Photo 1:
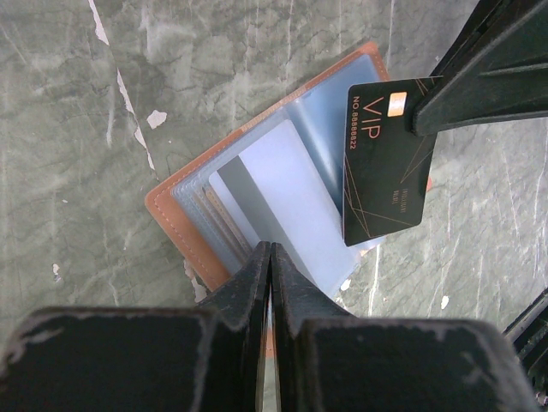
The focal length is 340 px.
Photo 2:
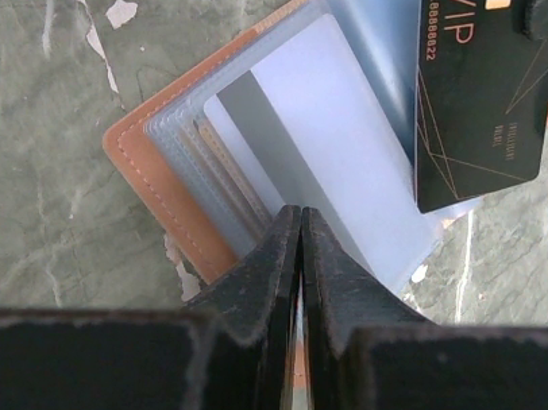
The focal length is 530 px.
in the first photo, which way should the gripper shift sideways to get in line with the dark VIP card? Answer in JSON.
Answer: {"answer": "right"}
